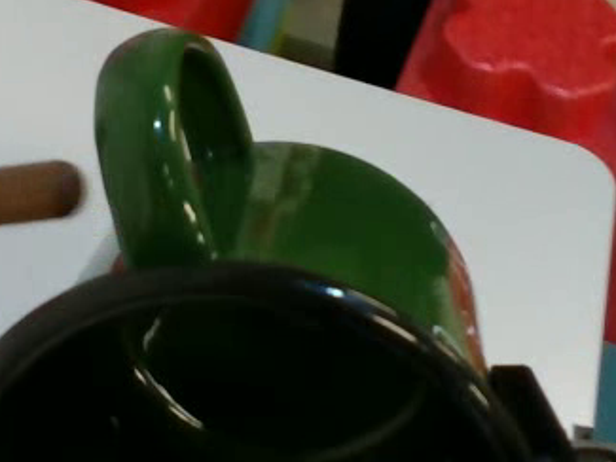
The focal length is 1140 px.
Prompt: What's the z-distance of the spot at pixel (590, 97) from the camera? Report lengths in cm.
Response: 75.7

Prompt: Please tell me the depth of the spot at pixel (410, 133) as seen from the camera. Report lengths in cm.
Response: 63.7

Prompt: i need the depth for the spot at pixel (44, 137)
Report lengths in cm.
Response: 58.9

